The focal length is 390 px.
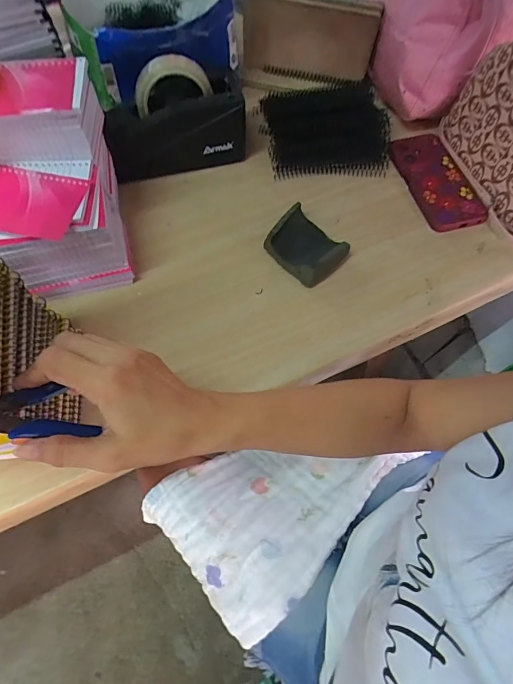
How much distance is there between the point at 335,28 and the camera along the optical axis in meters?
0.624

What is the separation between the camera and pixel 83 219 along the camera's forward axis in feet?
1.267

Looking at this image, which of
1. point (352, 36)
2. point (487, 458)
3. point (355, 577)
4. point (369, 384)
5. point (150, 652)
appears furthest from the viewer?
point (150, 652)

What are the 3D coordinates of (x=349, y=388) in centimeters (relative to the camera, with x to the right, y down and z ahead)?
(8.5, 4.3, 36.1)

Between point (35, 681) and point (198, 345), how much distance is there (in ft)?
3.990

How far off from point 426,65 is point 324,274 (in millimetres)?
362

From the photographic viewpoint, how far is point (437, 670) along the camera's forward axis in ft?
0.592

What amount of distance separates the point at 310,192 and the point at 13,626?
1.378 metres

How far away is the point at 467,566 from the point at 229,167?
55.3 centimetres

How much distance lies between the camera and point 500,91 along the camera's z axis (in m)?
0.507

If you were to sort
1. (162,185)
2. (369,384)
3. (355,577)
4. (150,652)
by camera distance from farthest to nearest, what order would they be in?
(150,652) > (162,185) > (355,577) > (369,384)

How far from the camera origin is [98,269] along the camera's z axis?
0.448 metres

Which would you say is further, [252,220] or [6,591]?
[6,591]

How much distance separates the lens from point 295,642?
0.457m

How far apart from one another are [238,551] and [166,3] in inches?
32.41

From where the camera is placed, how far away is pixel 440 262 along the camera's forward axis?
1.686ft

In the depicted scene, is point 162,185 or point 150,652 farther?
point 150,652

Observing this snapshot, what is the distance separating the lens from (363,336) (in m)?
0.467

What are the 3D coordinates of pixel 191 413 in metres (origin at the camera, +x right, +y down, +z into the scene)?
(-0.046, 0.050, 0.277)

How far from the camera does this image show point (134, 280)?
1.590 feet

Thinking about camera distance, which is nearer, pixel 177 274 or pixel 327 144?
pixel 177 274

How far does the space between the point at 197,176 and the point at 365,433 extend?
42.8 cm

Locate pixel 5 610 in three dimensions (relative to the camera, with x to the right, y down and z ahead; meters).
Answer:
(-0.712, 0.762, 1.113)
